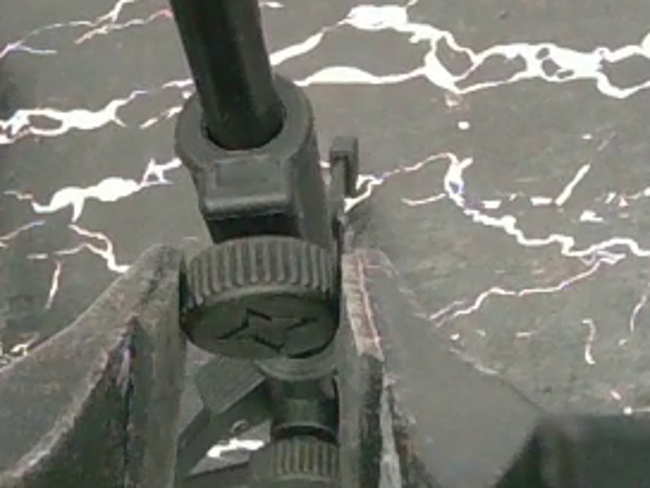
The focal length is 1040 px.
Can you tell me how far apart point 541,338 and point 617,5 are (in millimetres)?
129

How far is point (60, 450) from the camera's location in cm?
7.7

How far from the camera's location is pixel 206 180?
0.140 m

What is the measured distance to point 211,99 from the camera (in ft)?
0.428

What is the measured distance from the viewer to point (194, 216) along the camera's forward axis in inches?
13.22

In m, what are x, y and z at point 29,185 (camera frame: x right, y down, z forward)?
(-0.101, -0.020, 0.353)

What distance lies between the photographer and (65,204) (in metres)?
0.347

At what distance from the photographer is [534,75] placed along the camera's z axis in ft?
1.124

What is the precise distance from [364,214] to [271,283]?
0.193 metres

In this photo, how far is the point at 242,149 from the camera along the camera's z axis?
13.8 cm

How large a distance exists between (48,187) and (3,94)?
0.167 feet

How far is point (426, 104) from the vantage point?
0.343 meters

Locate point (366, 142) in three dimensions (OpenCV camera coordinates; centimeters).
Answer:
(1.4, -3.4, 34.0)

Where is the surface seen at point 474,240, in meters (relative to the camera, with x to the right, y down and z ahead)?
(0.045, -0.002, 0.315)

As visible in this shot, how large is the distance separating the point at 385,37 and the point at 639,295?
0.127 m

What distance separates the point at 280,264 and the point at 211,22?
0.034 metres

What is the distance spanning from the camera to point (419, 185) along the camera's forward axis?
328 millimetres

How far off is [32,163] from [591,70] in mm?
193
